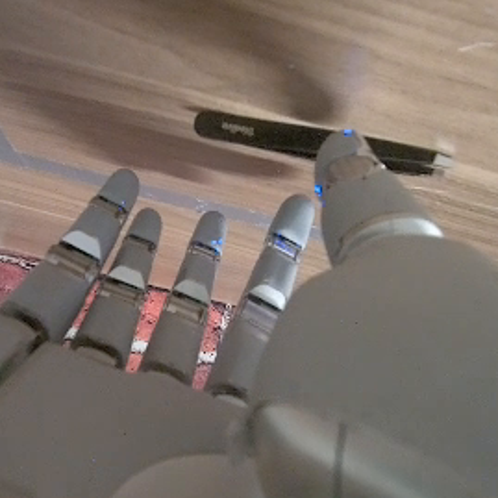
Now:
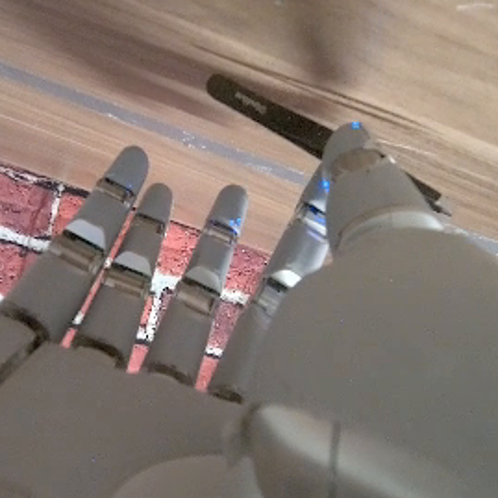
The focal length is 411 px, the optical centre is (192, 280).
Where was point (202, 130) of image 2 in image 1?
[215, 195]
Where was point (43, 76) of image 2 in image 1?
[62, 162]
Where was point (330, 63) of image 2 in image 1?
[340, 115]
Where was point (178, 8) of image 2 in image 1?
[196, 82]
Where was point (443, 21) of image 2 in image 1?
[447, 63]
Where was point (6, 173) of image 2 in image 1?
[18, 263]
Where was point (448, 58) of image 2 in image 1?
[454, 97]
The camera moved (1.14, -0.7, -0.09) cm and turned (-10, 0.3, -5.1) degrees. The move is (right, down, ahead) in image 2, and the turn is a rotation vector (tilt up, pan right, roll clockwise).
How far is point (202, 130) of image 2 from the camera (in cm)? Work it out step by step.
Same point in image 1: (215, 195)
Lens distortion: small, but non-square pixels can throw off triangulation
Depth: about 20.9 cm
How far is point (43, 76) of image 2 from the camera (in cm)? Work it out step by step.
Same point in image 1: (62, 162)
Lens distortion: small, but non-square pixels can throw off triangulation
Depth: about 20.8 cm
